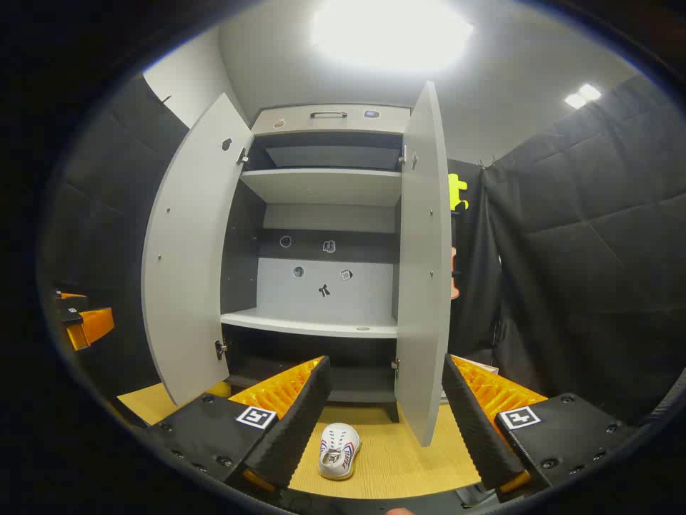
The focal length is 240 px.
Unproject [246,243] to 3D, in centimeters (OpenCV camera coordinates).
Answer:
(-32.1, -5.2, 70.6)

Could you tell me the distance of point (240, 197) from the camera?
2.066ft

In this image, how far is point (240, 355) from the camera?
1.971 ft

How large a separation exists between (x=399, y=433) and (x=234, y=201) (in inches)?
32.70

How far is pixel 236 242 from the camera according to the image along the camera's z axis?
2.114ft

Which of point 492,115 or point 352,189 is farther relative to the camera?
point 492,115

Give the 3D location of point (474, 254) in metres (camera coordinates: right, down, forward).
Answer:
(0.710, -0.023, 1.094)

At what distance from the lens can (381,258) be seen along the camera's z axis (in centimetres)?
79.6

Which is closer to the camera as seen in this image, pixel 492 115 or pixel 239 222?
pixel 239 222

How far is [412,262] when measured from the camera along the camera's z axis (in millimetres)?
404

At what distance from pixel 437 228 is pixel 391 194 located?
1.541 ft

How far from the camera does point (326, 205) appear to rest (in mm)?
835

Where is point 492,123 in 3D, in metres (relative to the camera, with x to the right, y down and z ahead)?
(1.019, -1.151, 1.135)

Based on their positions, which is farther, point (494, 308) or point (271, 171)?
point (494, 308)

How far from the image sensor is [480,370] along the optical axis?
0.10m

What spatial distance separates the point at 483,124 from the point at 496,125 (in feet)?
0.35

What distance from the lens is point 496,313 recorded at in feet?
3.28

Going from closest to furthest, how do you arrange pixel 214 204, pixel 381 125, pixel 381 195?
pixel 214 204, pixel 381 125, pixel 381 195

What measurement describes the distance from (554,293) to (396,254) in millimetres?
679

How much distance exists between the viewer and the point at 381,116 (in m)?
0.60

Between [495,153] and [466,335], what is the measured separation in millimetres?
1347

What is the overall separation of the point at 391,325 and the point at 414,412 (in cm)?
31.0

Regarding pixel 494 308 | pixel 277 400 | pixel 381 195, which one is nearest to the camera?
pixel 277 400
